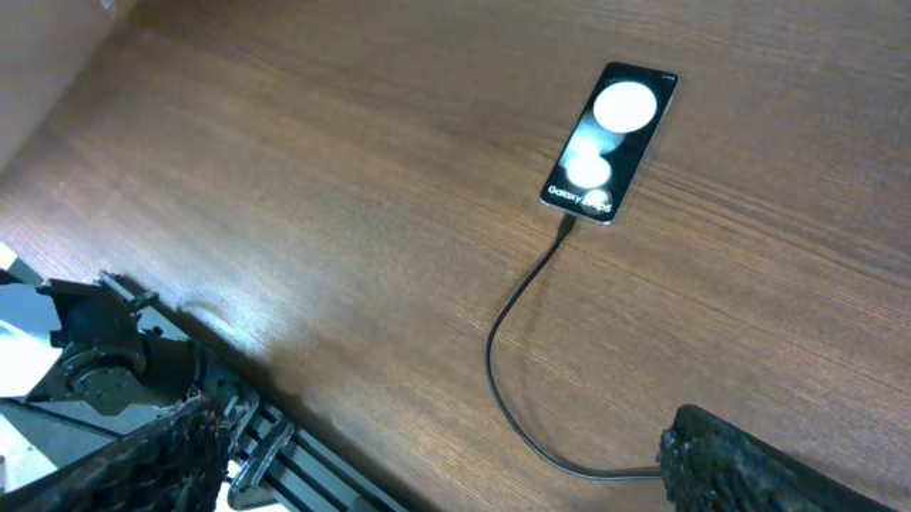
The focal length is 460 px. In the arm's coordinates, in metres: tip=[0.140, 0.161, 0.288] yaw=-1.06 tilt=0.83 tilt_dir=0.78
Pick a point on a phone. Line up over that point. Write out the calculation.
Phone: at (595, 165)
Spot straight below the gripper: (560, 431)
Gap right in the picture ≈ 0.051 m
Gap up in the picture ≈ 0.232 m
Picture right, in the arm's axes = (cos(yaw), sin(yaw)) = (cos(-1.06), sin(-1.06)) = (0.489, -0.872)
Picture up, in the arm's axes = (-sin(yaw), cos(yaw)) = (0.872, 0.489)
Move = gap right × picture right + gap up × picture up = 0.051 × (0.489, -0.872) + 0.232 × (0.872, 0.489) = (0.227, 0.069) m
Goal = tip + move = (0.140, 0.161) + (0.227, 0.069) = (0.367, 0.230) m
Distance to move = √(0.227² + 0.069²) = 0.237 m
Lined up before moving (within 0.02 m)? 0.237 ≥ 0.02, so no
